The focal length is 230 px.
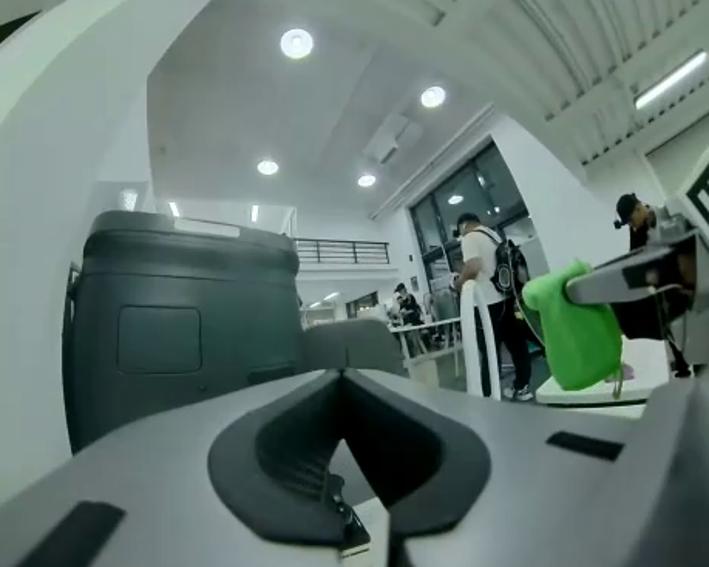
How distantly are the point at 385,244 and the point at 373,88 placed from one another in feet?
14.303

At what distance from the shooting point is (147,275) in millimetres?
344

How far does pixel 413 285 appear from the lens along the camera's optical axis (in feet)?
21.026

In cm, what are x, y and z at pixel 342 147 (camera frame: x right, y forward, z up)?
(-24.8, 461.8, 301.5)

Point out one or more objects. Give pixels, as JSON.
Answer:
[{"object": "cloth", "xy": [575, 328]}]

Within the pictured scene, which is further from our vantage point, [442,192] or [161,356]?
[442,192]

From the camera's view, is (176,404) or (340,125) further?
(340,125)

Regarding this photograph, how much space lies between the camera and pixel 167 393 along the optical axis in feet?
1.054

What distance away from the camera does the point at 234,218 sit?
5.269m

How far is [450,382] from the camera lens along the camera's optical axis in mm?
2439

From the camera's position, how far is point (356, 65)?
9.882ft

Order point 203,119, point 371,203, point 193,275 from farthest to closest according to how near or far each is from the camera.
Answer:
1. point 371,203
2. point 203,119
3. point 193,275

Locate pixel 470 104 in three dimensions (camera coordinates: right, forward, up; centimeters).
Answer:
(250.1, 377.1, 367.1)

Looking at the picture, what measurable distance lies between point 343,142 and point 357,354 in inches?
198.61

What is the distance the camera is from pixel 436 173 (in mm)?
5176

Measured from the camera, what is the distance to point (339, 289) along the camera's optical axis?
6339 mm

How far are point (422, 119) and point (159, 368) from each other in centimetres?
555.8

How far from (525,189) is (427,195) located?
280.6 cm
